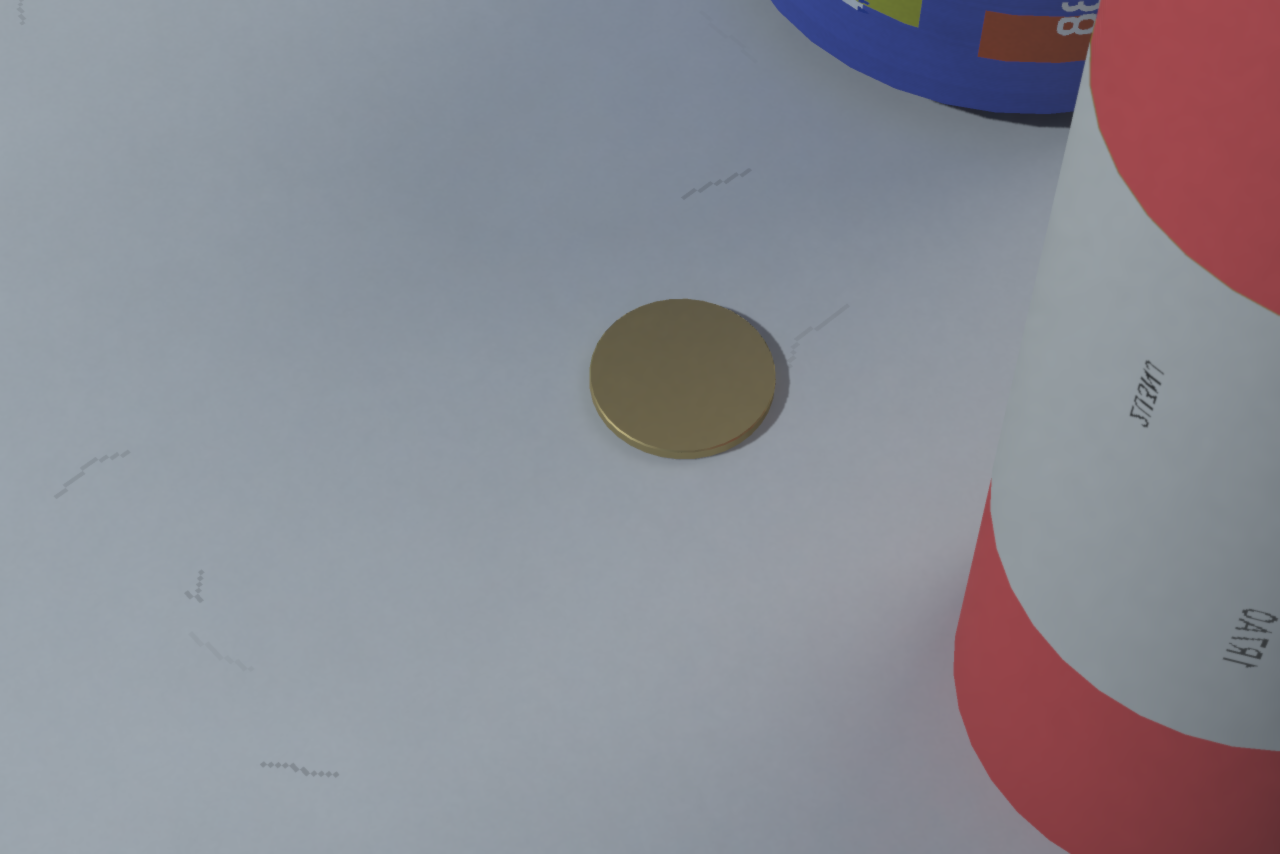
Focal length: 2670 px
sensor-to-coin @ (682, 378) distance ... 36.3 centimetres
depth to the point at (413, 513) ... 35.4 centimetres
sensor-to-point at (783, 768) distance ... 33.4 centimetres
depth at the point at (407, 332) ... 37.0 centimetres
